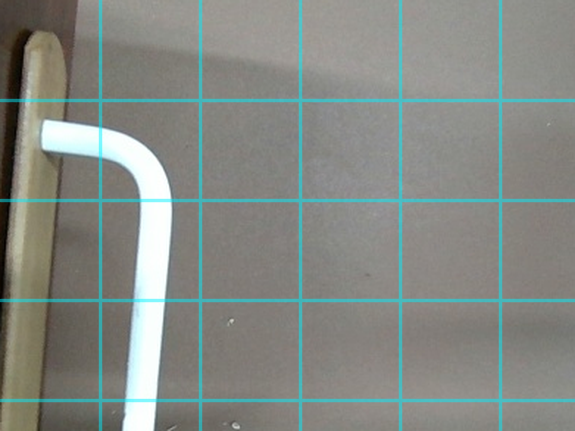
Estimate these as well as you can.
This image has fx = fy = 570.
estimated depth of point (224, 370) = 11.6 inches.
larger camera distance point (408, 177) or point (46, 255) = Point (408, 177).
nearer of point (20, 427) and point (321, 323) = Point (20, 427).
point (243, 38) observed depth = 12.0 inches.
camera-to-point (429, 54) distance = 12.5 inches.
